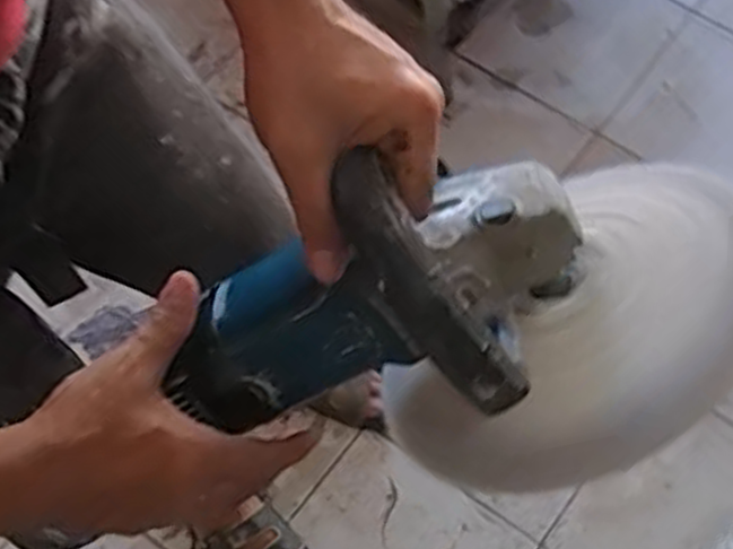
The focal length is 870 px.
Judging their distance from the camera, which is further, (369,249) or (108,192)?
(108,192)

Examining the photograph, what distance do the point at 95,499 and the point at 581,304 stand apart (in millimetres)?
278

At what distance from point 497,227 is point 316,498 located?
0.794 metres

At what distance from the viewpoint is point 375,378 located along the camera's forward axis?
3.969 feet

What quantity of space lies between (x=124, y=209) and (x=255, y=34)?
0.264 m

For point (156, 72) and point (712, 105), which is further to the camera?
point (712, 105)

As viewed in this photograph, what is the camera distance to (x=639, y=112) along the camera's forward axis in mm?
1404

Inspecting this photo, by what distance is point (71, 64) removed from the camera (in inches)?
22.88

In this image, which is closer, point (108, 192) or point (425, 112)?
point (425, 112)

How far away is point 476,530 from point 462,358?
80.5 cm

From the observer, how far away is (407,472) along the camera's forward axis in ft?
3.853

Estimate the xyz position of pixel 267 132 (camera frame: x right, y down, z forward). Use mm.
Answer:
(-43, -62, 406)

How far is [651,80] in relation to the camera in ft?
4.631

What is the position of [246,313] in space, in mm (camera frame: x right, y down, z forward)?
(-67, 23, 509)

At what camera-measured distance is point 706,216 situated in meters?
0.505

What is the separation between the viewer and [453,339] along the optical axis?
38.4 cm

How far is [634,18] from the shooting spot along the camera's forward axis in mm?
1444

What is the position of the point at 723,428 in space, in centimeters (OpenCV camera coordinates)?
(49.4, 21.1, 113.6)

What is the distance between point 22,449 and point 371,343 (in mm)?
180

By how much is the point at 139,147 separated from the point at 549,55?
3.212 feet

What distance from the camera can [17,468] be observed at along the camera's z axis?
1.364 feet

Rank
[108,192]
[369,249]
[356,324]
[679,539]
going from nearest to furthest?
[369,249] → [356,324] → [108,192] → [679,539]

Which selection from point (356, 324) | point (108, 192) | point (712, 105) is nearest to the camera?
point (356, 324)
